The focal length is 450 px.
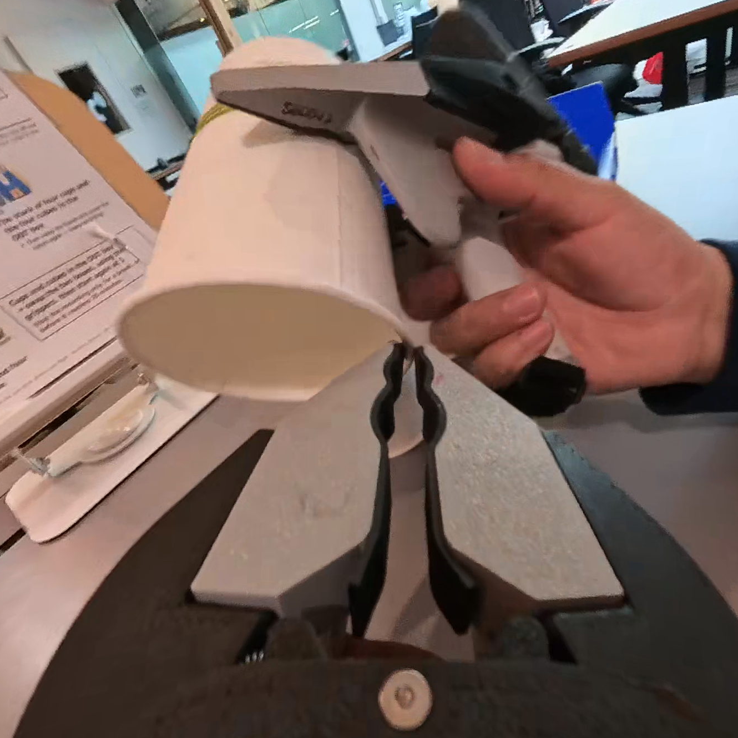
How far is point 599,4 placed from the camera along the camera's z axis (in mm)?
2001

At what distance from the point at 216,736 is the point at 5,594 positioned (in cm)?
46.5

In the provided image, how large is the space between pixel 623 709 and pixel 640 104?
11.439ft

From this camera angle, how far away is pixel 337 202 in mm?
133

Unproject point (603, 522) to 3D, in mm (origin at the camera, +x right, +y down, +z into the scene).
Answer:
(40, 26, 71)

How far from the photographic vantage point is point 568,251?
17.9 cm

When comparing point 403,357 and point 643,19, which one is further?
point 643,19

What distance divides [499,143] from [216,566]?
172mm

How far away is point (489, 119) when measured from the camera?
161mm

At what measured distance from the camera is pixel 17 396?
0.367 meters

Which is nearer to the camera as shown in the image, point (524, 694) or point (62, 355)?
point (524, 694)

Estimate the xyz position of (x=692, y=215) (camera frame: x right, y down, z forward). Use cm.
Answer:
(31.3, -14.7, 40.5)

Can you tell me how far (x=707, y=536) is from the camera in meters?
0.195

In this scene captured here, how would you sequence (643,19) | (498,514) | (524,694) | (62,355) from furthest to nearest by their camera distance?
1. (643,19)
2. (62,355)
3. (498,514)
4. (524,694)

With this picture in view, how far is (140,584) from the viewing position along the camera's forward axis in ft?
0.223

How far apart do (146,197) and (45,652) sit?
0.380 metres

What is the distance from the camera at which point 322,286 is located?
114mm

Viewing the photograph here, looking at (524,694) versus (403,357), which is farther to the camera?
(403,357)

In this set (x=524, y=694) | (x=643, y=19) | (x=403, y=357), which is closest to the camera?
(x=524, y=694)

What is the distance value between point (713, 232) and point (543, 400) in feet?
1.096

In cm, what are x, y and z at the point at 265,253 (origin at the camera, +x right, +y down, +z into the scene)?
(-2.4, -2.8, 11.6)

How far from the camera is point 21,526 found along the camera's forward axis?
46.7 centimetres

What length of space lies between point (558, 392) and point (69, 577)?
0.402 metres
